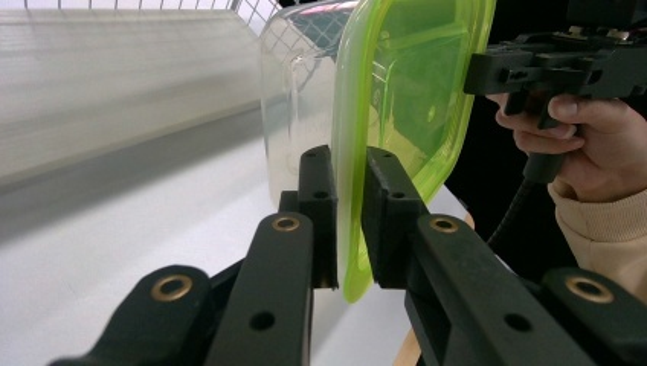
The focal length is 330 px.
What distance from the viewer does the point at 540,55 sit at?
19.8 cm

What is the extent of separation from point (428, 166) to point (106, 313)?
22.7 centimetres

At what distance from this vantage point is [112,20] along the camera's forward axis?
33.0cm

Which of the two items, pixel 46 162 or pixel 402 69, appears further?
pixel 46 162

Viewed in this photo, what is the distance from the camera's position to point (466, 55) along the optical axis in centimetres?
19.1

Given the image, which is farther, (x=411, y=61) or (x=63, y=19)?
(x=63, y=19)

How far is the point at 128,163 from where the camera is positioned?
0.272 metres

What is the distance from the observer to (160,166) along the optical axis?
287mm

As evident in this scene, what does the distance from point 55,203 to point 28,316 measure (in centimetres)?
7.5

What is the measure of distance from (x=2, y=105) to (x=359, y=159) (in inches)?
10.85

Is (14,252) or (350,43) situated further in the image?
(14,252)

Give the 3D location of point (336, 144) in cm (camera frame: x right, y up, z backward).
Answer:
(0.4, 1.3, -10.7)

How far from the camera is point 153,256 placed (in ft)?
0.803

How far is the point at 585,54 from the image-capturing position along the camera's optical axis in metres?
0.196

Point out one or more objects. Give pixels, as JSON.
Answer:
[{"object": "clear tub", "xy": [295, 98]}]

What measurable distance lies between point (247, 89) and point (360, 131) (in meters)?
0.311

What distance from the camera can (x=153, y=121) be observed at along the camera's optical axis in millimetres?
295

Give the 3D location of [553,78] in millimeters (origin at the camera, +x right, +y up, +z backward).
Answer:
(134, 61, -192)
